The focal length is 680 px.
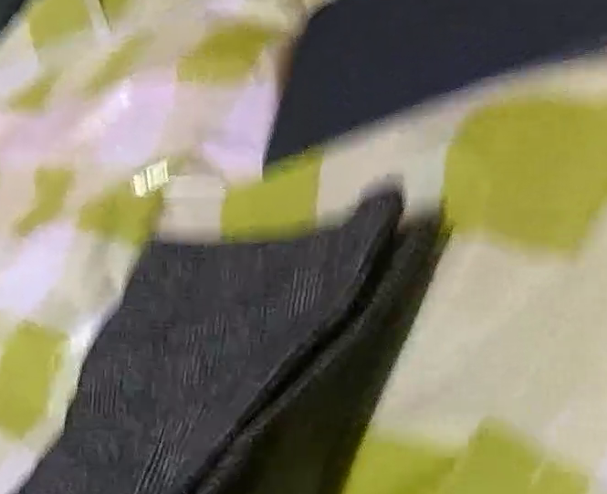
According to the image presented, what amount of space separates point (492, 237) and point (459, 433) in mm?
55

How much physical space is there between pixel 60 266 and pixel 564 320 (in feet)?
0.875

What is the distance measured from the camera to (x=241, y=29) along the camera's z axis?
0.388 metres

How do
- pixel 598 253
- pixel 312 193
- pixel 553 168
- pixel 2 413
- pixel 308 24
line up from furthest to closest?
pixel 308 24
pixel 2 413
pixel 312 193
pixel 553 168
pixel 598 253

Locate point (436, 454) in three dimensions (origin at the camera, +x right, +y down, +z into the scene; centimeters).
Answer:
(3.1, 4.5, 14.6)

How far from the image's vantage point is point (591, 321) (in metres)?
0.140

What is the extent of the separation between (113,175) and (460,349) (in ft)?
0.834

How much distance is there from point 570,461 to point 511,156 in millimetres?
94

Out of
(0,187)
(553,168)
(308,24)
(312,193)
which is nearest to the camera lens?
(553,168)

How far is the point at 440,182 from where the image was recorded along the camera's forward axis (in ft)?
0.654

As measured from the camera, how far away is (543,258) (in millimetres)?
161

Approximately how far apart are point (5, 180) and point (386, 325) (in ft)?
1.214

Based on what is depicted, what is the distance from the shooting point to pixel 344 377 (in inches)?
6.32

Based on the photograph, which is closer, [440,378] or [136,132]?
[440,378]

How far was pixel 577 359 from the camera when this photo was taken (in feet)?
0.449

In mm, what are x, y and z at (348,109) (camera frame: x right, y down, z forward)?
(19, -55, 271)

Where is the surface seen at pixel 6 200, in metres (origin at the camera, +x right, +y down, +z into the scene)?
(-0.203, -0.037, 0.442)

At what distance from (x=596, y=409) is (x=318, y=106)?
0.641ft

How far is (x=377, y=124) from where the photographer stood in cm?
24.5

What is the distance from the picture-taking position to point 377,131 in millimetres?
240

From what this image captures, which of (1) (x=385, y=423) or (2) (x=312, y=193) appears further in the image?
(2) (x=312, y=193)

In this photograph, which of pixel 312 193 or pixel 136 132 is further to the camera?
pixel 136 132

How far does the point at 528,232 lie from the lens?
169 millimetres
